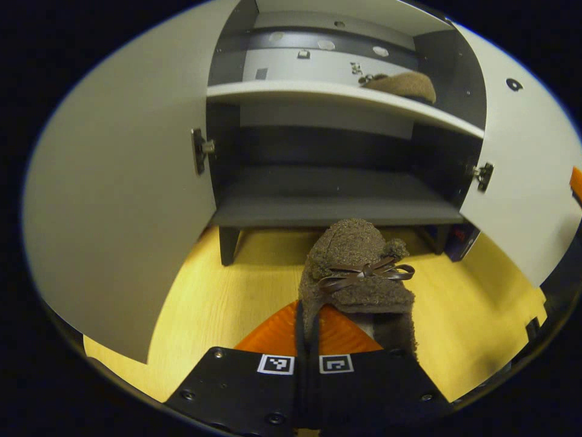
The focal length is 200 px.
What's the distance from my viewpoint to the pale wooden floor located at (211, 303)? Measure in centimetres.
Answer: around 31 centimetres
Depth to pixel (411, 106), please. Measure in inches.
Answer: around 7 inches
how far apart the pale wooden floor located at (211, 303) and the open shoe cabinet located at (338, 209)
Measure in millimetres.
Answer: around 311 millimetres
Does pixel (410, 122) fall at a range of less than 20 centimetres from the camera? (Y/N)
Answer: N
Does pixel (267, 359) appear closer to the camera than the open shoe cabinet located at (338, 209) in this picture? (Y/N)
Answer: Y
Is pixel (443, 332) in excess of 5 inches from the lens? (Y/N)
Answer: Y
